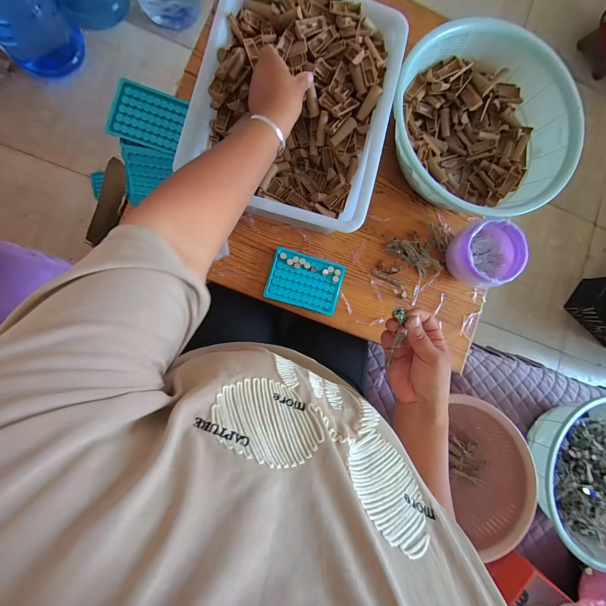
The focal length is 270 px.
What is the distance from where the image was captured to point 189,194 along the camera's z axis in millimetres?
262

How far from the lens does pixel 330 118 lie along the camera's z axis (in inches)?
17.47

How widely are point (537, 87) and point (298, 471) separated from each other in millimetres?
731

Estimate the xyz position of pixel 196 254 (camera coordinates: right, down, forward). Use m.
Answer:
(-0.109, -0.049, 0.278)

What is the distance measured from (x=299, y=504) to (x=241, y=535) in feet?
0.150

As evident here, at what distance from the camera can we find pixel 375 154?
0.423m

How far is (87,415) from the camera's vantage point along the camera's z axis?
13.4 centimetres

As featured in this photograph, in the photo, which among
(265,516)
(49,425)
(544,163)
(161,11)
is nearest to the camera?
(49,425)

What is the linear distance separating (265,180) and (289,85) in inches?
5.16

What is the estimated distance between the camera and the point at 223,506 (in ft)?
0.487

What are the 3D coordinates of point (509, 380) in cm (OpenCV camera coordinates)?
(49.6, 18.6, 65.5)

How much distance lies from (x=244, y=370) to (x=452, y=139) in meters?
0.585

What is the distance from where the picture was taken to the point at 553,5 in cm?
114.7

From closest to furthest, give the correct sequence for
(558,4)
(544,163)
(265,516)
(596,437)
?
(265,516)
(544,163)
(596,437)
(558,4)

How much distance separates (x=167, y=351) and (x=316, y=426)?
0.441 feet

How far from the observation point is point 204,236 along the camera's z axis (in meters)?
0.282

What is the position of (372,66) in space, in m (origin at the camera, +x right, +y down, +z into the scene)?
(0.108, -0.370, 0.428)

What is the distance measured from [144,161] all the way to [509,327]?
1.355 m

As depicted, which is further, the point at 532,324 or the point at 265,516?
the point at 532,324

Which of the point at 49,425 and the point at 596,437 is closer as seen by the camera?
the point at 49,425

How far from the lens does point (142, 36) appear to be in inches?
38.98

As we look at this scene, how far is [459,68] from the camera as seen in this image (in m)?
0.481

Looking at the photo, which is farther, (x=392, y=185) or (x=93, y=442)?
(x=392, y=185)
